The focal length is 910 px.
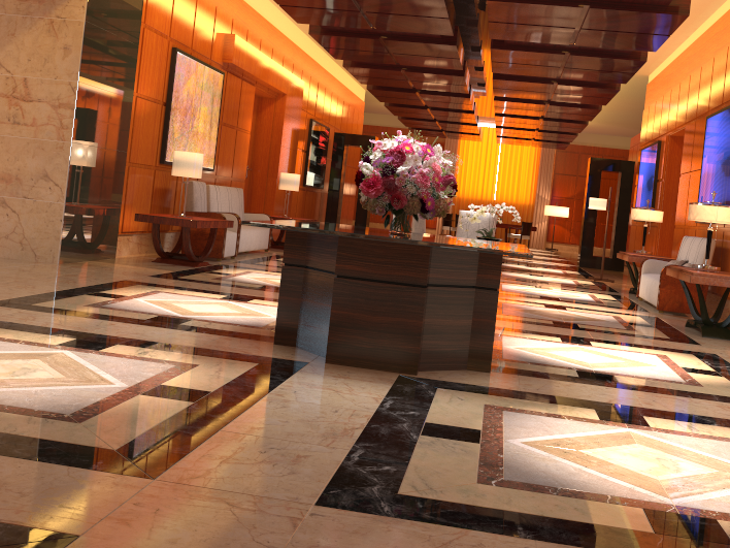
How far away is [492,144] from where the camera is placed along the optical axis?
32.1 metres

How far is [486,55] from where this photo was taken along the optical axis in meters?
18.2

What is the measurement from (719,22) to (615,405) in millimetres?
9321

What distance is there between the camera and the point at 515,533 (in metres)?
2.75

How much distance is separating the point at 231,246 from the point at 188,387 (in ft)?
24.7

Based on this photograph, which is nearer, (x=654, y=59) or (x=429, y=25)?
(x=429, y=25)

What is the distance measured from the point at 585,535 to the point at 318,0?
9.04m

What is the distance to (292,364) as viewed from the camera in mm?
5020

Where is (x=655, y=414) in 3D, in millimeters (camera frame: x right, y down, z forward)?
(1486, 713, 4745)

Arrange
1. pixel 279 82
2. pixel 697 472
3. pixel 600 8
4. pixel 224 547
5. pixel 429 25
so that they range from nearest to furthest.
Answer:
pixel 224 547 → pixel 697 472 → pixel 600 8 → pixel 429 25 → pixel 279 82

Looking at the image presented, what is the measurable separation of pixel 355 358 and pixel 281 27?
485 inches

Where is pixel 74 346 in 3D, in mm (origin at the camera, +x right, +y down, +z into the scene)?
(-1530, 377, 4872)

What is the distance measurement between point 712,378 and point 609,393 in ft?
4.53

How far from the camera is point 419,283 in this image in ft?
16.6

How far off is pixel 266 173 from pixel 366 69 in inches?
104

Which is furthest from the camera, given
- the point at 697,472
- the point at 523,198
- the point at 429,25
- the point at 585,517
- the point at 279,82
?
the point at 523,198

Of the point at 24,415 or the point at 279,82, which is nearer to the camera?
the point at 24,415

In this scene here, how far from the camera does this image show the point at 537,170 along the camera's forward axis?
3194 centimetres

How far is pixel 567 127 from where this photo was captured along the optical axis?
2206cm

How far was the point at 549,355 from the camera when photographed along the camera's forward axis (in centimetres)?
641

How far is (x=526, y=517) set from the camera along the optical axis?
9.51ft

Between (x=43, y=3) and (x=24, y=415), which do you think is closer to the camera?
(x=24, y=415)

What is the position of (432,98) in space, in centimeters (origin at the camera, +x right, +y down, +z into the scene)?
(144, -373, 1920)
